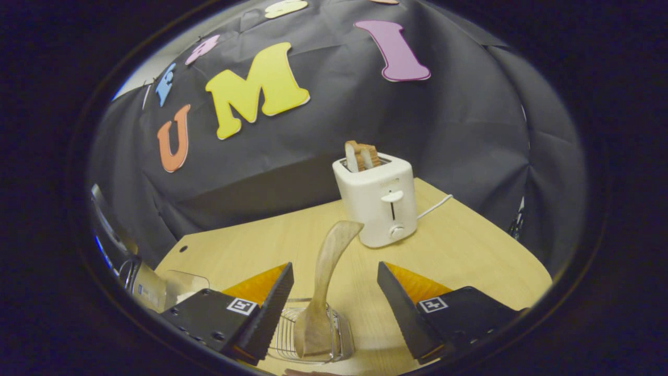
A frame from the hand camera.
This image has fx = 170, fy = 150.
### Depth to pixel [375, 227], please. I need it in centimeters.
31.9

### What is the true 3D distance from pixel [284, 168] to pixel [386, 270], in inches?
18.7

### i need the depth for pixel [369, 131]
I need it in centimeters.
44.6

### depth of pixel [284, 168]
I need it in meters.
0.521

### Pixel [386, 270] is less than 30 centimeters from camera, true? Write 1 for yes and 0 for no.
1

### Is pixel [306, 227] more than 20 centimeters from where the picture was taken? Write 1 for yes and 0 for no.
1

